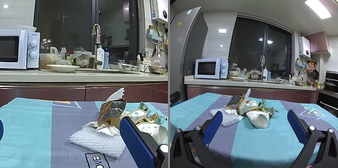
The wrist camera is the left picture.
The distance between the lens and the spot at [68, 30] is 1468 mm.
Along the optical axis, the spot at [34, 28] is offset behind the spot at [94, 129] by 651 mm.
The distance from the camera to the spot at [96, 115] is 471 mm.
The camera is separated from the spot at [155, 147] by 75 mm.
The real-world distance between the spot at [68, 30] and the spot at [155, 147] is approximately 1534 mm.
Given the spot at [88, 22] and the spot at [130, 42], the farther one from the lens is the spot at [130, 42].
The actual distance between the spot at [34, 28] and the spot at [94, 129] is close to 921 mm.
